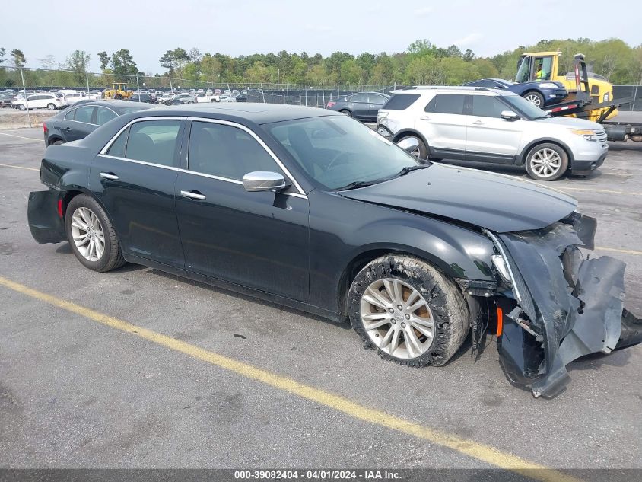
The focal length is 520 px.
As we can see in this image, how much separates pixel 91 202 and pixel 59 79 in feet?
149

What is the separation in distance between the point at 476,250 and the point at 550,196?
1.26 metres

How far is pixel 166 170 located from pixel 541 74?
1911 centimetres

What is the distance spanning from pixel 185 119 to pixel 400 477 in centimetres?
336

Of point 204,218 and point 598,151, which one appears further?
point 598,151

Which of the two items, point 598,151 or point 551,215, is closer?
point 551,215

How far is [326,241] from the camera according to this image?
3.73 metres

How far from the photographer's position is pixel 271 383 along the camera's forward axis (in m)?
3.45

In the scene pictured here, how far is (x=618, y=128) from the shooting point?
14.0m

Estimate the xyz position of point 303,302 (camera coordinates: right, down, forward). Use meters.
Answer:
(-0.13, 0.47, 3.97)

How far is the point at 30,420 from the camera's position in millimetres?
3105

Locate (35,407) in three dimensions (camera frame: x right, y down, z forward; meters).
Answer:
(-1.77, 1.03, 3.23)

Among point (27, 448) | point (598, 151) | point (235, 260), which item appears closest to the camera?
point (27, 448)

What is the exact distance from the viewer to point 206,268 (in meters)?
4.46

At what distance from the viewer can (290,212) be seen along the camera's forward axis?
3.87m

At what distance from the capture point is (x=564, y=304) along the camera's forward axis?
127 inches

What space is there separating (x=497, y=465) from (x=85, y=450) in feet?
7.18

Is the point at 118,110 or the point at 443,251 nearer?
the point at 443,251

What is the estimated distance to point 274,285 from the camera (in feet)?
13.4

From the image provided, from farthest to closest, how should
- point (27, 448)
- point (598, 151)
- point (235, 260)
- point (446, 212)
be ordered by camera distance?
point (598, 151)
point (235, 260)
point (446, 212)
point (27, 448)

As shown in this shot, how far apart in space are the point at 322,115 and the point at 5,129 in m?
25.8

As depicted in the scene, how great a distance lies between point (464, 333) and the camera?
11.3 feet

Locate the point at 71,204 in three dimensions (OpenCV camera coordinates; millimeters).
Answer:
(-2552, -374, 5353)
